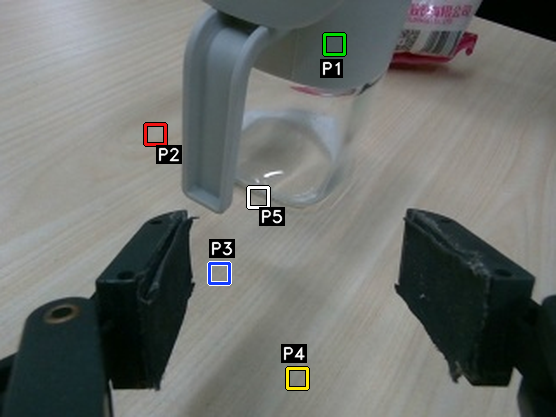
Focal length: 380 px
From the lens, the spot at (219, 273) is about 6.3in away.
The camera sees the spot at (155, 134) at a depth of 8.5in.
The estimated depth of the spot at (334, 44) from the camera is 5.1in.
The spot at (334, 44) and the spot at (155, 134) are 5.0in apart.
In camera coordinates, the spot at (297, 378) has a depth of 5.3in.
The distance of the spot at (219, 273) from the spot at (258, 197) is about 2.0in.
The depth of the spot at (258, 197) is 7.6in.
